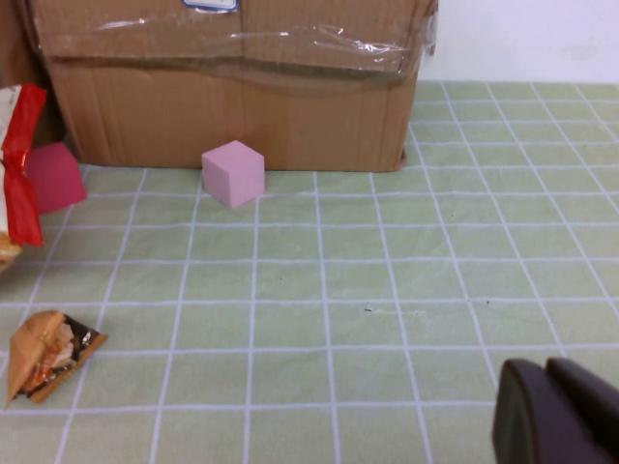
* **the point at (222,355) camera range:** 39.5 cm.
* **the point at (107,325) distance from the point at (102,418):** 7.3 cm.
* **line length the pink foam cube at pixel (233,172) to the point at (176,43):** 10.9 cm.
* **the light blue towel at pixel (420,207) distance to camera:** Not in this picture.
